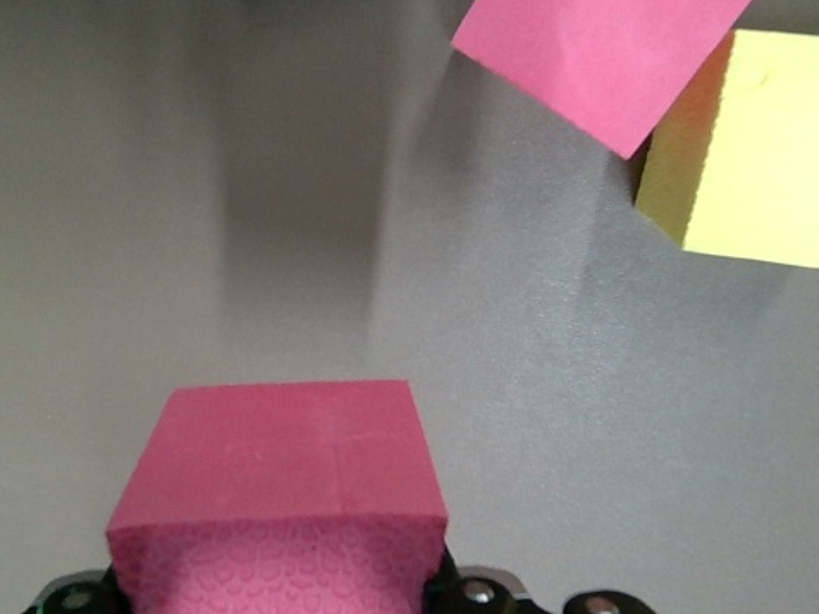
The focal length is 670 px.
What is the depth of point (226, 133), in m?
0.26
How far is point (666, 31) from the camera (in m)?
0.17
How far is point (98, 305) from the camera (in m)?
0.29
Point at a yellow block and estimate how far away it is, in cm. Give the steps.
Location: (764, 160)
Edges: (757, 259), (773, 34)
Apparent size = √((773 − 757)² + (259 − 34)²) = 226 px
Real size ≈ 5.9 cm
Distance = focal length × real size ÷ apparent size = 670 × 5.9 ÷ 226 = 17.5 cm
